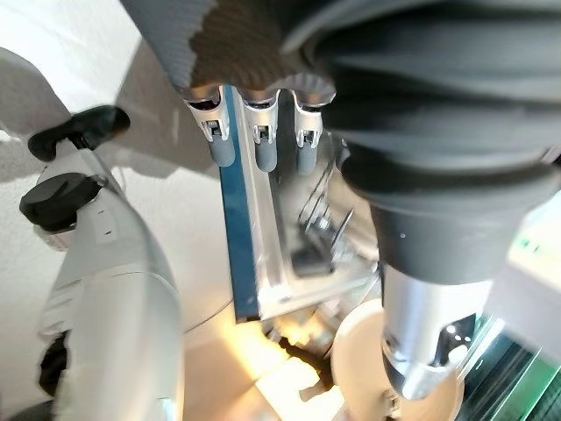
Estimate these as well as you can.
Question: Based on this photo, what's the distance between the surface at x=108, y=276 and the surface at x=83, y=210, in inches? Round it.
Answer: About 6 in, straight-line.

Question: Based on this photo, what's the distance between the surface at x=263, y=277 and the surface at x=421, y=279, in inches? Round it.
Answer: About 13 in, straight-line.

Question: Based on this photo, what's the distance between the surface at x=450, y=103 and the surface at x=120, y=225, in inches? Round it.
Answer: About 15 in, straight-line.

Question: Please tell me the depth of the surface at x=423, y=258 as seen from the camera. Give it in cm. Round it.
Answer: Somewhere near 7 cm.

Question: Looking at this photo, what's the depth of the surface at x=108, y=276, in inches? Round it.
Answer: Approximately 11 in.

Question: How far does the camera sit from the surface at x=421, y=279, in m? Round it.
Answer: The camera is 0.07 m from the surface at x=421, y=279.

